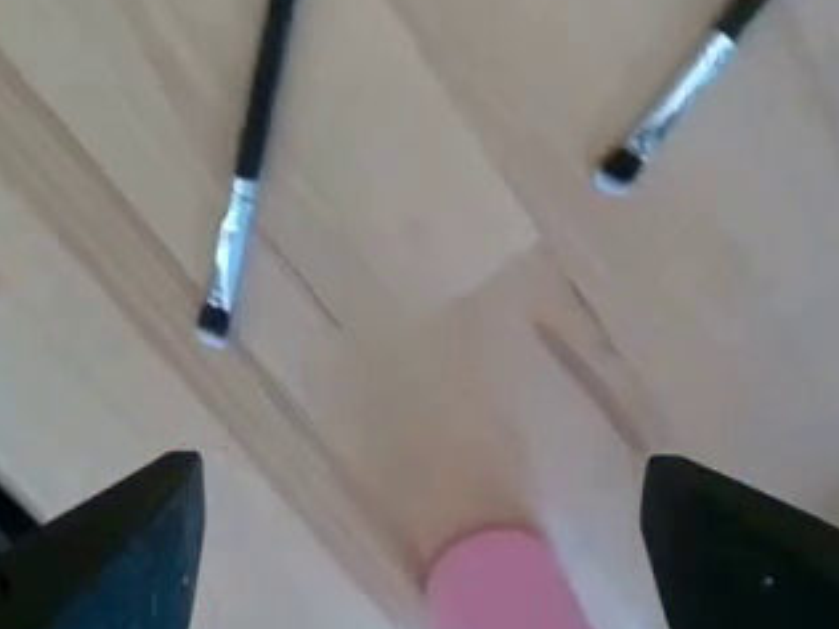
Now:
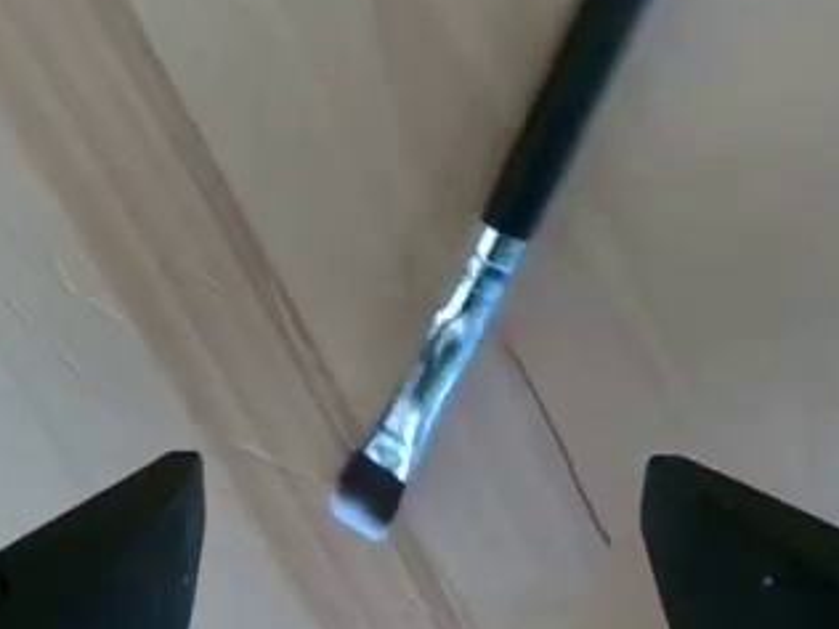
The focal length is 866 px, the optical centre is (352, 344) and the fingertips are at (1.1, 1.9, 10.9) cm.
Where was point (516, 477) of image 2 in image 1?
[282, 298]
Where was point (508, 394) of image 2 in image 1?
[265, 253]
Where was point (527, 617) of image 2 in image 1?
[313, 377]
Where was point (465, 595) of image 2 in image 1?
[276, 372]
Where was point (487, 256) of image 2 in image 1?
[240, 191]
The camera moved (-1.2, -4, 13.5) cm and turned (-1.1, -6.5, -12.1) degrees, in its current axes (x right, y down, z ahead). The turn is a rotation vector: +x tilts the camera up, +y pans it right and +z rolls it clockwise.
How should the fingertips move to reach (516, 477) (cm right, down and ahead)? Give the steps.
In image 1: (282, 298)
Lens distortion: small
With the camera's turn undone = (282, 298) rotated by (1.1, 6.5, 12.1) degrees = (393, 278)
Disparity in y = 278 - 477 = -199 px
Pixels from centre = 278 - 344 = -66 px
Depth = (focal length × move down - pixels from centre × move ahead) / disparity = (866 × (-4) - (-66) × 13.5) / (-199) = (-3464 - (-891)) / (-199) = -2573 / (-199) = 12.9 cm
Right of the camera = (x - centre x) × depth / focal length = (516 - 352) × 12.9 / 866 = 2.4 cm
Down from the camera = (y - centre y) × depth / focal length = (477 - 344) × 12.9 / 866 = 2.0 cm
Offset = (right, down, depth) - fingertips = (2.4, 2.0, 12.9) - (1.1, 1.9, 10.9) = (1.3, 0.1, 2.0) cm
If I closed now, would that point be between the fingertips? no
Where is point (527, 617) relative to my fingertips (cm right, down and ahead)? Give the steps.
In image 1: (313, 377)
Lens distortion: small
With the camera's turn undone = (313, 377) rotated by (1.1, 6.5, 12.1) degrees = (406, 362)
Disparity in y = 362 - 617 = -255 px
Pixels from centre = 362 - 344 = 18 px
Depth = (focal length × move down - pixels from centre × move ahead) / disparity = (866 × (-4) - 18 × 13.5) / (-255) = (-3464 - 243) / (-255) = -3707 / (-255) = 14.5 cm
Right of the camera = (x - centre x) × depth / focal length = (527 - 352) × 14.5 / 866 = 2.9 cm
Down from the camera = (y - centre y) × depth / focal length = (617 - 344) × 14.5 / 866 = 4.6 cm
Offset = (right, down, depth) - fingertips = (2.9, 4.6, 14.5) - (1.1, 1.9, 10.9) = (1.8, 2.7, 3.6) cm
If I closed now, would that point be between the fingertips? no
